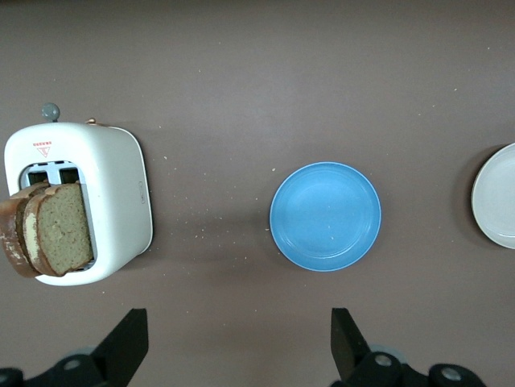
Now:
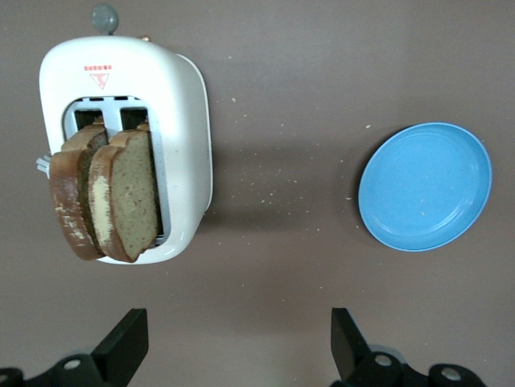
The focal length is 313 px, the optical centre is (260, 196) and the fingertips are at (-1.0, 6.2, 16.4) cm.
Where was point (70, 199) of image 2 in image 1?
[10, 230]
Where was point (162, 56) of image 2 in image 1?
[88, 132]
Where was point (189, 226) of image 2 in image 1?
[114, 252]
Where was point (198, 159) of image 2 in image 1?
[124, 202]
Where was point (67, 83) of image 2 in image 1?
[21, 155]
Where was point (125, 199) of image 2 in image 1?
[52, 229]
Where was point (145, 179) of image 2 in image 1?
[76, 217]
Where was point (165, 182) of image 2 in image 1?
[91, 219]
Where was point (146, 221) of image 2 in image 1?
[76, 248]
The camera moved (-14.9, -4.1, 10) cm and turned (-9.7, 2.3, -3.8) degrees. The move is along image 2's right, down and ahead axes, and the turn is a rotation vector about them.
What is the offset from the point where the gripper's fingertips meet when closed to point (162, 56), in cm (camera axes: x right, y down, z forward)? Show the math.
In image 1: (88, 132)
Lens distortion: small
Corrected for the turn = (88, 132) rotated by (9.7, -2.3, 3.8) degrees = (68, 59)
Parallax in x = 68 - 162 = -94 px
Pixels from centre = 68 - 260 = -192 px
Depth = (focal length × move right - pixels from centre × move ahead) / parallax = (313 × (-14.9) - (-192) × 10) / (-94) = (-4663.7 - (-1920)) / (-94) = -2743.7 / (-94) = 29.2 cm
Right of the camera ≈ -9.1 cm
Down from the camera ≈ -13.2 cm
Offset = (right, down, depth) - fingertips = (-9.1, -13.2, 29.2) - (-1.0, 6.2, 16.4) = (-8.1, -19.4, 12.8) cm
Is that point where the fingertips would close? no
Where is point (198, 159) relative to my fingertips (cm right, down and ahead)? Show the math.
In image 1: (124, 202)
Lens distortion: small
Corrected for the turn = (124, 202) rotated by (9.7, -2.3, 3.8) degrees = (108, 138)
Parallax in x = 108 - 198 = -90 px
Pixels from centre = 108 - 260 = -152 px
Depth = (focal length × move right - pixels from centre × move ahead) / parallax = (313 × (-14.9) - (-152) × 10) / (-90) = (-4663.7 - (-1520)) / (-90) = -3143.7 / (-90) = 34.9 cm
Right of the camera = (x - centre x) × depth / focal length = (198 - 260) × 34.9 / 313 = -6.9 cm
Down from the camera = (y - centre y) × depth / focal length = (159 - 196) × 34.9 / 313 = -4.1 cm
Offset = (right, down, depth) - fingertips = (-6.9, -4.1, 34.9) - (-1.0, 6.2, 16.4) = (-5.9, -10.3, 18.5) cm
Is that point where the fingertips would close? no
